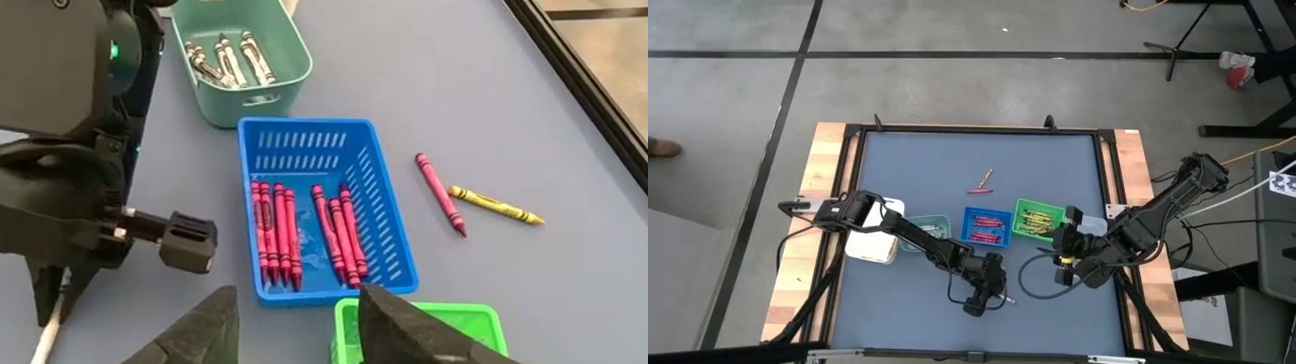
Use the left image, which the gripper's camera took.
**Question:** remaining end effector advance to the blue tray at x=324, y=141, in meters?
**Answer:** Roughly 0.279 meters.

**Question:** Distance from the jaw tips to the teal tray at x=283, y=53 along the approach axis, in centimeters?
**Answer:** That'd be 36.9 centimeters.

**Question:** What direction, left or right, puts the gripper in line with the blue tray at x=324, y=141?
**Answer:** The blue tray at x=324, y=141? right.

